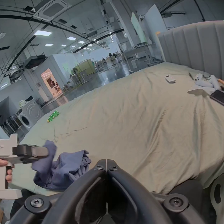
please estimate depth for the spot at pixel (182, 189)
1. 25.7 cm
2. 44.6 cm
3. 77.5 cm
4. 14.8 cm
4
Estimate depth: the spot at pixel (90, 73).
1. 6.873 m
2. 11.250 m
1
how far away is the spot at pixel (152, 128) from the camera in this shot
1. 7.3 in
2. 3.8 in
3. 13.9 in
3
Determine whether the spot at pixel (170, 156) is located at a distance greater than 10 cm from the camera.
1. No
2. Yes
2
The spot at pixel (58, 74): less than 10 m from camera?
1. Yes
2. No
1
